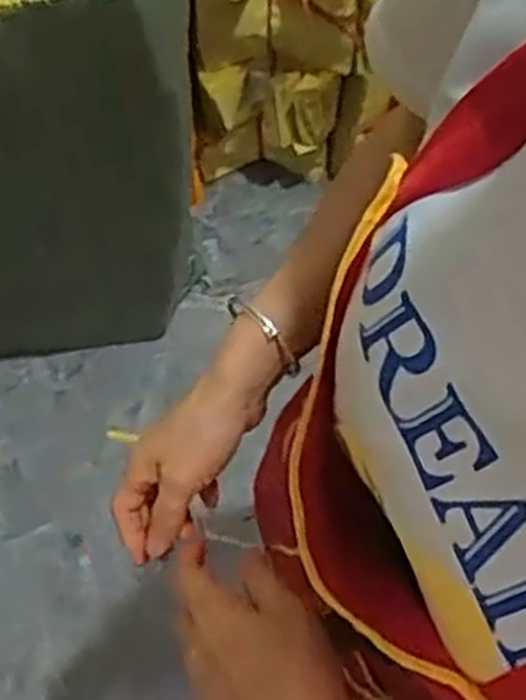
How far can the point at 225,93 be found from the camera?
4.684ft

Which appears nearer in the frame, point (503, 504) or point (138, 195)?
point (503, 504)

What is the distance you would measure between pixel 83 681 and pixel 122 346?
527 millimetres

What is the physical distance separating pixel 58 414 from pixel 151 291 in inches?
10.23

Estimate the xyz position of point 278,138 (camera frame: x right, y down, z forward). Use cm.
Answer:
(2.6, -35.7, 150.6)

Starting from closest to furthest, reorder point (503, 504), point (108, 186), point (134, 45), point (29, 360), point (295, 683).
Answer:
point (503, 504) < point (295, 683) < point (134, 45) < point (108, 186) < point (29, 360)

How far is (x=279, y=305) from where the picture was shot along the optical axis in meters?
0.51

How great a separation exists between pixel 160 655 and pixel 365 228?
1.16 m

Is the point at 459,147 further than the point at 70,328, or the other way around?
the point at 70,328

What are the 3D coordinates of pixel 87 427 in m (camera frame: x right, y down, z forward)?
(-0.292, 0.127, 1.512)

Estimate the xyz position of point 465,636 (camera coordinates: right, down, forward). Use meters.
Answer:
(0.061, 0.086, 0.290)

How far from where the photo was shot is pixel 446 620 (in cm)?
29.6

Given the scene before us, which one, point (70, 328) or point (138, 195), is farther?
point (70, 328)

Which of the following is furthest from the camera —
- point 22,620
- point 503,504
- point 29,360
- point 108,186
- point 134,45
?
point 29,360

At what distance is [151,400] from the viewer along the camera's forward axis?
1.53m

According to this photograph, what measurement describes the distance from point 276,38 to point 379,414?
110.6 cm

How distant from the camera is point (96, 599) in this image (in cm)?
140.1

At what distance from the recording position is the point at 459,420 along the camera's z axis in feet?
0.93

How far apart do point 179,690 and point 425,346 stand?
1176 millimetres

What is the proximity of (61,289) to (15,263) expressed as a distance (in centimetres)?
11.3

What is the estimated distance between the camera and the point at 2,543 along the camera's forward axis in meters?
1.45

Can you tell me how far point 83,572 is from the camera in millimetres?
1415

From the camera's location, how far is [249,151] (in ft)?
5.63
